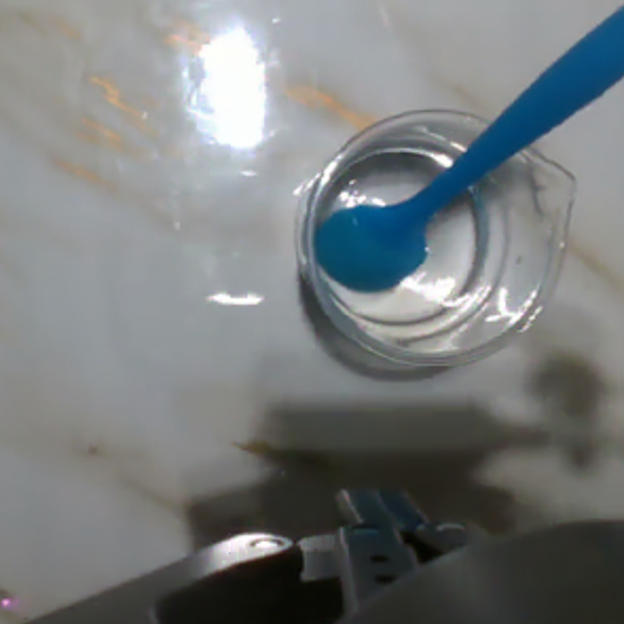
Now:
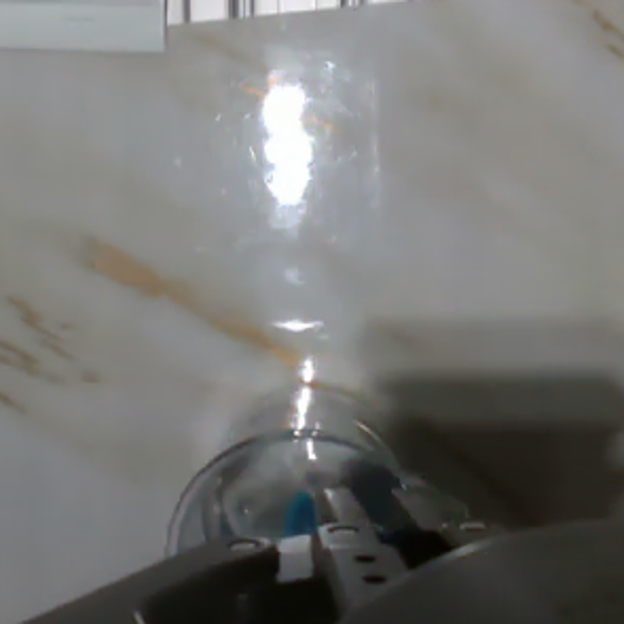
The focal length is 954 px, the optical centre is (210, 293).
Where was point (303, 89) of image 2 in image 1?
out of view
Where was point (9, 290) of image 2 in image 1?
[92, 70]
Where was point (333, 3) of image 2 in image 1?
out of view
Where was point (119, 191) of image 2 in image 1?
out of view
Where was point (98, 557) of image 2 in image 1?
[187, 322]
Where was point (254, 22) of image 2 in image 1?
out of view
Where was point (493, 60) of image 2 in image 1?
out of view
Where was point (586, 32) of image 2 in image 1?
out of view
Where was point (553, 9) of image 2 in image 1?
out of view
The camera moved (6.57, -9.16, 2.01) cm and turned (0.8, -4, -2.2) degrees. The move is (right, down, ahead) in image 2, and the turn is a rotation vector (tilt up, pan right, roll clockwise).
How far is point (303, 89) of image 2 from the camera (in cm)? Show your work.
Same point in image 1: out of view, so can't triangulate
Estimated depth ≈ 38.3 cm
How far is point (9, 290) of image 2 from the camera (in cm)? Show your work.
Same point in image 1: (92, 70)
Lens distortion: small
Corrected for the turn = (92, 70) rotated by (-0.8, 4, 2.2) degrees = (168, 82)
Disparity in y = 82 - 290 = -208 px
Pixels from centre = 82 - 293 = -211 px
Depth = (focal length · move down - pixels from centre · move ahead) / disparity = (954 · (-9.16) - (-211) · 2.01) / (-208) = (-8738.64 - (-424.11)) / (-208) = -8314.53 / (-208) = 40.0 cm
